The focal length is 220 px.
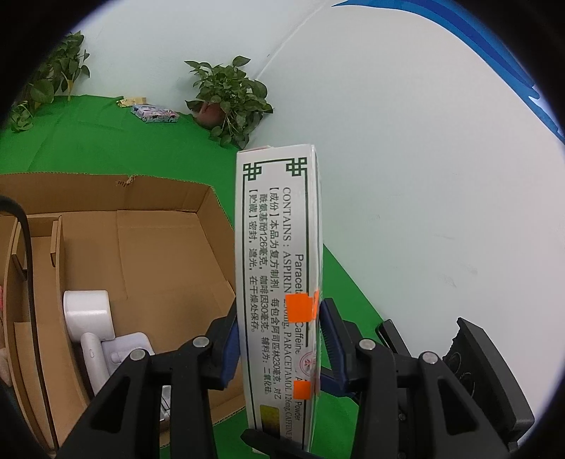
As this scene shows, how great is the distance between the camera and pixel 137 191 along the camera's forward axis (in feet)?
0.997

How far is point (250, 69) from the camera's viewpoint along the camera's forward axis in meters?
0.836

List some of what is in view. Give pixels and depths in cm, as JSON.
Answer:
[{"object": "cardboard box", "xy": [148, 247], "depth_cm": 30.5}]

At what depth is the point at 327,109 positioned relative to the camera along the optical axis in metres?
0.668

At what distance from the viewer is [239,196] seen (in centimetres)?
9.7

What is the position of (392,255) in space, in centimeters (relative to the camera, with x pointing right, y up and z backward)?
(31.8, -3.8, -57.5)

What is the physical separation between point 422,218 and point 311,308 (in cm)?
57.4

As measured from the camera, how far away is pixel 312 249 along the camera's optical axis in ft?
0.292

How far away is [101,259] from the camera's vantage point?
0.764ft

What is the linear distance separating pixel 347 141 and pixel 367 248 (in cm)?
35.9

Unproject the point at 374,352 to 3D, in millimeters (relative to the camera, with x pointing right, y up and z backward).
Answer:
(34, -42, -69)

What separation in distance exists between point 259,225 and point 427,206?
584 millimetres

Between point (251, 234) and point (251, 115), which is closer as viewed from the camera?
point (251, 234)

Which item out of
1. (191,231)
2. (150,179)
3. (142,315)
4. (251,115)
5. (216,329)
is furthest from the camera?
(251,115)

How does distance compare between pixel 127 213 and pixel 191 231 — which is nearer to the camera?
pixel 127 213

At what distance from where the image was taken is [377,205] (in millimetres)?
596

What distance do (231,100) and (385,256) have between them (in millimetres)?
850

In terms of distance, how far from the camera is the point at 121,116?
50.7 centimetres
